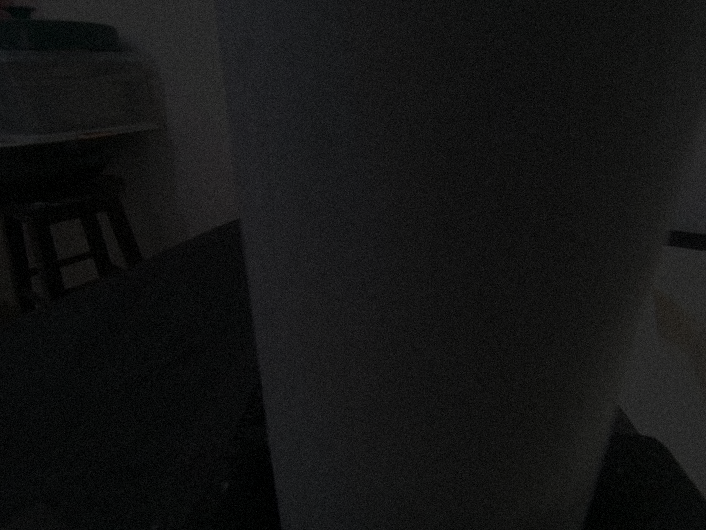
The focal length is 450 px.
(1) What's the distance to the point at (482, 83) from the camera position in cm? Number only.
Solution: 3.8
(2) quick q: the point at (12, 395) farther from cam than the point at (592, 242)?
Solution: Yes.
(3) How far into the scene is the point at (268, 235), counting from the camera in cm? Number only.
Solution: 5.1
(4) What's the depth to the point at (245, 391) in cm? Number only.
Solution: 6.8
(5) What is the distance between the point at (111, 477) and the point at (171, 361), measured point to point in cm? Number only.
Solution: 10.5
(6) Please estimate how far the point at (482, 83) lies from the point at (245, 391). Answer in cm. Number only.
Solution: 5.4
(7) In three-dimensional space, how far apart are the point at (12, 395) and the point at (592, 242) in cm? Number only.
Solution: 40.4
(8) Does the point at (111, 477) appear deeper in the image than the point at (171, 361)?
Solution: No.
